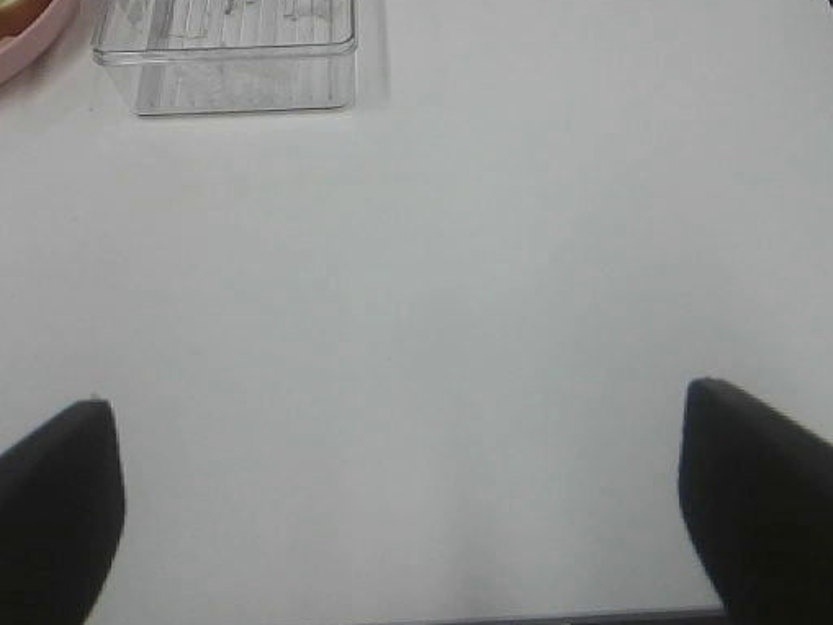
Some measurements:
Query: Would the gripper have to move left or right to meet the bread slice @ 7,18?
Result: left
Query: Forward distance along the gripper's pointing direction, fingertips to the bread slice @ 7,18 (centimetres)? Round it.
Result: 38
